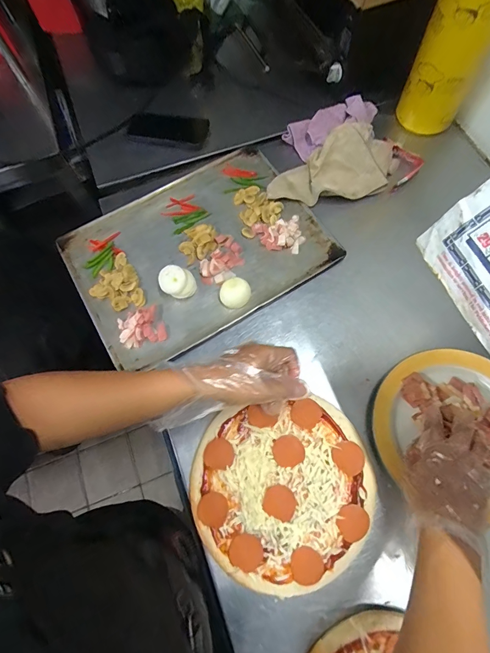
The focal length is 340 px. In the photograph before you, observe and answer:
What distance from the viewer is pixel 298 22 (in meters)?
0.75

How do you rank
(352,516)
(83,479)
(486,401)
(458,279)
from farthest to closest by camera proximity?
(83,479), (486,401), (352,516), (458,279)

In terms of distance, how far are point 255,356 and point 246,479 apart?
0.654ft

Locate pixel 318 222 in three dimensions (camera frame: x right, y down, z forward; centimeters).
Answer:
(14.2, -20.1, 66.1)

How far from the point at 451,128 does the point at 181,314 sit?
0.71m

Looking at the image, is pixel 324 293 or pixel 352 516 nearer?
pixel 352 516

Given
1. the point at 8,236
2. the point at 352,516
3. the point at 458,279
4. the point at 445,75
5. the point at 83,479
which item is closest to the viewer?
the point at 458,279

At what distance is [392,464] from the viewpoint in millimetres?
489

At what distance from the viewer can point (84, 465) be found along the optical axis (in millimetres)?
1381

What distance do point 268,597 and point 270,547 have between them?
6.4cm

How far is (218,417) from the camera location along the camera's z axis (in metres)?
0.53

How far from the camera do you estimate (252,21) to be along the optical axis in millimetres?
1014

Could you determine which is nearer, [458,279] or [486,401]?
[458,279]

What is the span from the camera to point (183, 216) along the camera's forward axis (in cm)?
68.9

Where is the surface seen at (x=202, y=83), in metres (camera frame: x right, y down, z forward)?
(-0.108, -0.620, 0.873)

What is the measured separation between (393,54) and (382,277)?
52.4cm

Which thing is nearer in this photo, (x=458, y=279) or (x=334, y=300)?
(x=458, y=279)

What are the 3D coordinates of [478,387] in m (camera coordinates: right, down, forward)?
(0.362, 0.095, 0.531)

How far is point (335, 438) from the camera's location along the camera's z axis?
509 mm

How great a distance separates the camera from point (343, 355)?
57.6cm

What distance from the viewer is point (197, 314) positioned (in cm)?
60.8

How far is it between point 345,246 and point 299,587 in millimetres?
543

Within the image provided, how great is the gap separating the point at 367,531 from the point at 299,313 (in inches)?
13.31
